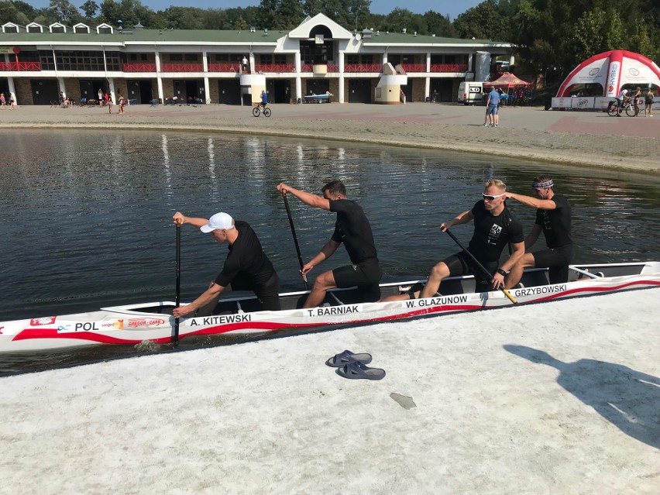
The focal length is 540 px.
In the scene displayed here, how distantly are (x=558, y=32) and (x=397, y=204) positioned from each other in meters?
43.1

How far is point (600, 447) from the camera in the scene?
4734mm

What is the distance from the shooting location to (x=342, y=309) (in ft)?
26.2

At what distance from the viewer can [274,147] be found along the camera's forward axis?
29.9 m

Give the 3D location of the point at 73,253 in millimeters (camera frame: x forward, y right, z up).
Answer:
(11789, -5552, -134)

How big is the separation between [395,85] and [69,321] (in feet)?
173

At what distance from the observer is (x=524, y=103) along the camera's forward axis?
172ft

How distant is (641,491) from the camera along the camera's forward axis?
4207mm

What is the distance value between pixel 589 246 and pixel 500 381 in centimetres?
820

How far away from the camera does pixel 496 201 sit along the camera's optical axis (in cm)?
798

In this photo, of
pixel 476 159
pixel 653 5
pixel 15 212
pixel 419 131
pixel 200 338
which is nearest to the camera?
pixel 200 338

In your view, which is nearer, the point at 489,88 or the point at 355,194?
the point at 355,194

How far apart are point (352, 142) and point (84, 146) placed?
15.1 metres

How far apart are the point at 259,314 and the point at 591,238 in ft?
30.4

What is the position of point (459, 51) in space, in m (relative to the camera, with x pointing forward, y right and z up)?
(61.09, 14.58, 22.03)

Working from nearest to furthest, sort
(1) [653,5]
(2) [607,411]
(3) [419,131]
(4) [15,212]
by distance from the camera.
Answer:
(2) [607,411]
(4) [15,212]
(3) [419,131]
(1) [653,5]

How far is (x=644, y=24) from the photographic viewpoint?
189 feet

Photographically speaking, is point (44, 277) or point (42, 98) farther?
point (42, 98)

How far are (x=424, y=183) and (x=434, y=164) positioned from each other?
4.42 m

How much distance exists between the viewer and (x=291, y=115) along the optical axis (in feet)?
143

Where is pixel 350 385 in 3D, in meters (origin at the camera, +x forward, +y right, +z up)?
(5.75, 0.22, -1.46)

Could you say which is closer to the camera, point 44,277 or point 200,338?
point 200,338

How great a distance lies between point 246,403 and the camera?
545 centimetres
